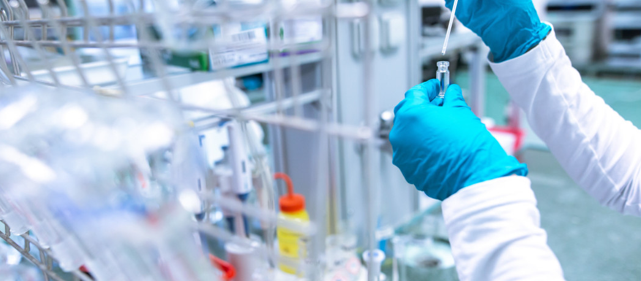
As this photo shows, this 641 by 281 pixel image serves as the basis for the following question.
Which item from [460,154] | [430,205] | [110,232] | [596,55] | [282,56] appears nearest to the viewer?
[110,232]

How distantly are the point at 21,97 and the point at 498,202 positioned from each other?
1.53 feet

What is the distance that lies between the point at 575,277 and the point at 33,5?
3.15 metres

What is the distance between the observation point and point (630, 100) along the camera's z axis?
4405mm

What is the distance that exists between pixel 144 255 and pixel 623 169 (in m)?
0.77

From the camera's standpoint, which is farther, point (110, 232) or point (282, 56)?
point (282, 56)

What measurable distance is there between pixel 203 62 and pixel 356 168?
558 mm

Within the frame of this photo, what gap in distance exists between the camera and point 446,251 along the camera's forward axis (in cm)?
123

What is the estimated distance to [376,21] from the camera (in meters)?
1.21

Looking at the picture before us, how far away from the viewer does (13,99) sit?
1.14 feet

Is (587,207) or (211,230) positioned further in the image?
(587,207)

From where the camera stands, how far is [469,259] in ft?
1.64

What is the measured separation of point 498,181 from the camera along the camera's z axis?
1.65 ft

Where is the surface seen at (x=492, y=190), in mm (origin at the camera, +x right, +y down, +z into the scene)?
(192, 56, 498)

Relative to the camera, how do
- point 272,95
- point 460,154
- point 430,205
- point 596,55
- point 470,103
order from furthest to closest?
point 596,55
point 470,103
point 430,205
point 272,95
point 460,154

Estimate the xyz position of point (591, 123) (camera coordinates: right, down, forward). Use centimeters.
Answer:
(46, -3, 76)

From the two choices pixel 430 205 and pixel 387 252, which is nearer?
pixel 387 252

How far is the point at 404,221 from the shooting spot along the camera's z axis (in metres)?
1.50

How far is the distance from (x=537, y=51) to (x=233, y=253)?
69 centimetres

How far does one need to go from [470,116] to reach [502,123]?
3407 mm

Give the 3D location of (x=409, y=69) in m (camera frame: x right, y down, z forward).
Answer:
(0.28, -0.22, 1.41)

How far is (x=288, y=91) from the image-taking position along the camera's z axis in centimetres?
128

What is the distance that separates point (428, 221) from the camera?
144 centimetres
